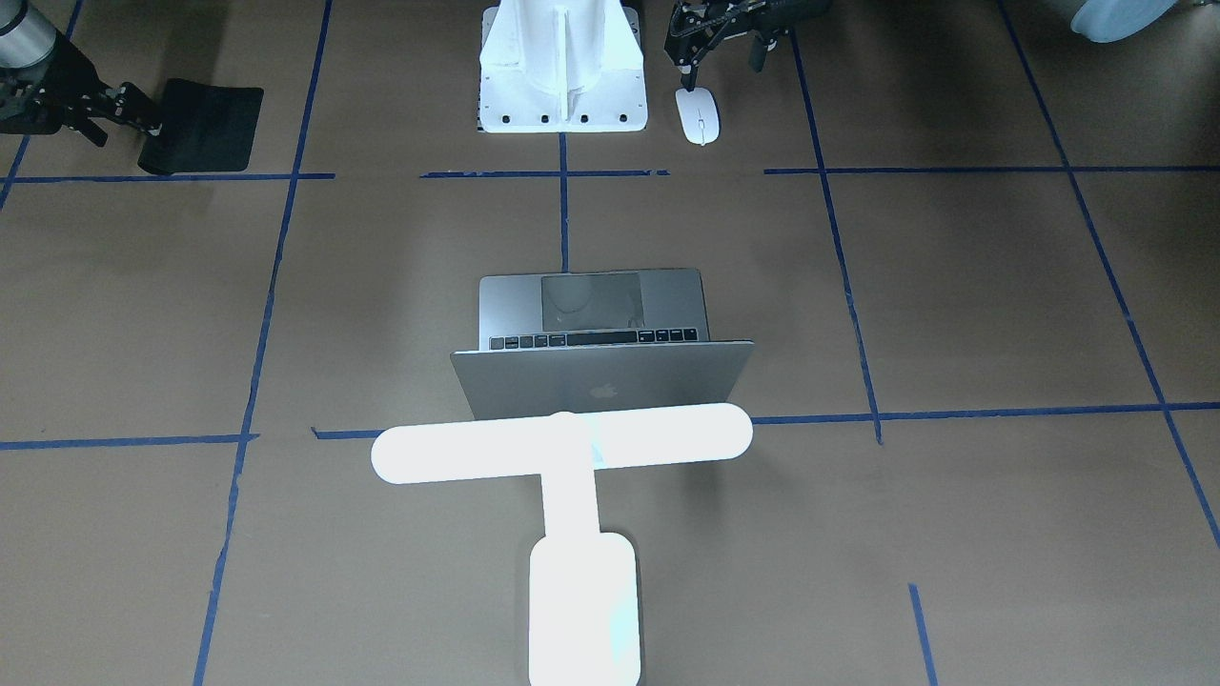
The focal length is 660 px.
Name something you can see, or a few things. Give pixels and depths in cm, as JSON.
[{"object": "white computer mouse", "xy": [698, 109], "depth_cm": 102.7}, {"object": "grey laptop", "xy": [562, 340], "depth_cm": 87.3}, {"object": "black mouse pad", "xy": [196, 127], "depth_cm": 100.2}, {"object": "blue tape line", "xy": [564, 214], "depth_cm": 96.5}, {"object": "white desk lamp", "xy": [584, 613], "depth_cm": 42.7}]
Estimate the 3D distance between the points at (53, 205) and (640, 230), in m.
0.833
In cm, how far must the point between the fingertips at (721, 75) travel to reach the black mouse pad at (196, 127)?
79.4
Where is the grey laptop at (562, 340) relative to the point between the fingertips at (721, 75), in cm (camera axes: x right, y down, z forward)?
-19.4, 31.1, 9.7
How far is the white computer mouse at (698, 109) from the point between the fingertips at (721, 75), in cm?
25.7
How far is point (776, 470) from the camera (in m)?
0.827
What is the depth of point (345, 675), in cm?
71.2
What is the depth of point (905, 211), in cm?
100.0
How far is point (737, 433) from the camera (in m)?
0.482
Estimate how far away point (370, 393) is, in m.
0.844
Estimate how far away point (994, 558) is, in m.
0.789
